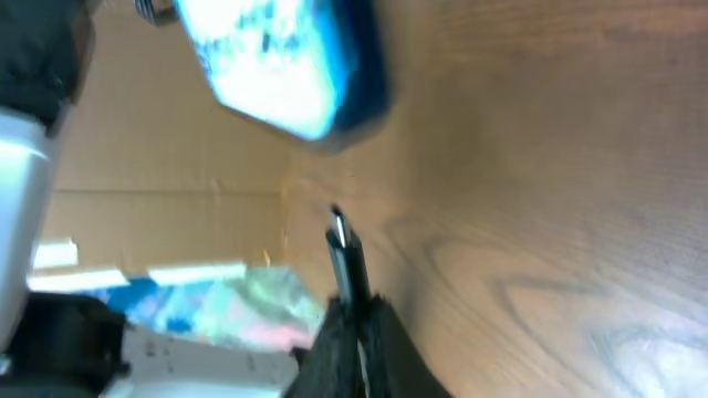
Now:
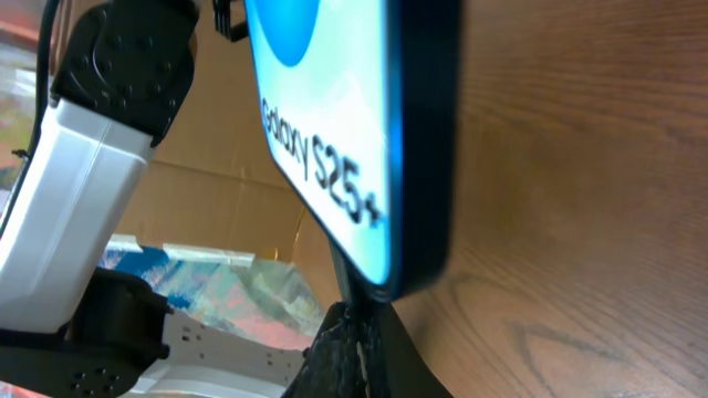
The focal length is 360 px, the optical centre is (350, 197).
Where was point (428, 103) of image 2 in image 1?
moved
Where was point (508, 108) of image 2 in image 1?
[448, 55]
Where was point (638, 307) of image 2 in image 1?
[609, 233]
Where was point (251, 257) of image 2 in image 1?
[243, 267]
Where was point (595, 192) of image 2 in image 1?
[546, 120]
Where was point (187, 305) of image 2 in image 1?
[189, 329]
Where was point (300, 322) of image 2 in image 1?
[308, 323]
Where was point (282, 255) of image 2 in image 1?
[275, 261]
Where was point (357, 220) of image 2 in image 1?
moved
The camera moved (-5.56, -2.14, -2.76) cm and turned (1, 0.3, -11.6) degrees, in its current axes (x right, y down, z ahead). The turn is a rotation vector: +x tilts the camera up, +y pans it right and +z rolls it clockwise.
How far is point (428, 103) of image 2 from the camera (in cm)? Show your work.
Match in image 1: it moved, so can't triangulate
Depth by eye ≈ 3.2 cm
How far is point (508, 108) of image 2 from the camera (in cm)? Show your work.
Match in image 1: (448, 55)
Lens distortion: small
Corrected for the turn = (448, 55) rotated by (-1, -0.3, 11.6) degrees = (471, 85)
Shift in x = 471 - 508 = -37 px
Pixels from centre = 471 - 350 = 121 px
Depth = (focal length · move right - pixels from centre · move ahead) / shift = (360 · (-5.56) - 121 · (-2.76)) / (-37) = (-2001.6 - (-333.96)) / (-37) = -1667.64 / (-37) = 45.1 cm
